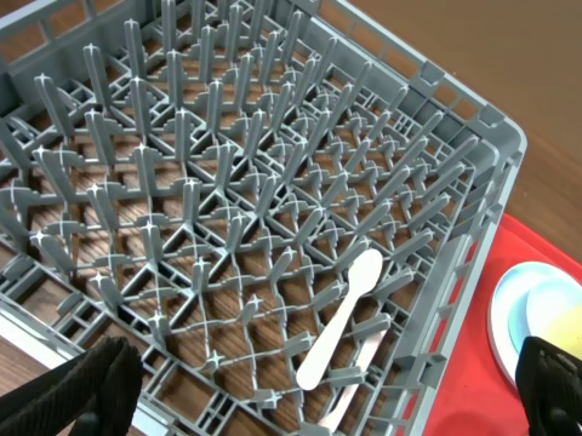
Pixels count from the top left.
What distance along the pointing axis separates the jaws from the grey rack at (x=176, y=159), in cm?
33.6 cm

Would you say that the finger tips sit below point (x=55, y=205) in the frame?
Yes

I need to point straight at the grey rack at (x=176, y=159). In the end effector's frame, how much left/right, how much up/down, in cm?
Left: 16.5 cm, then down: 5.6 cm

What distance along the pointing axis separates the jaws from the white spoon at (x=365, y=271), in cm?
27.2 cm

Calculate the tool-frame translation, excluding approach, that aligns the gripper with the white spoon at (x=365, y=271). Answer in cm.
Right: 3.8 cm, then down: 15.7 cm

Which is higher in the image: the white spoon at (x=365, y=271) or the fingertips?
The white spoon at (x=365, y=271)

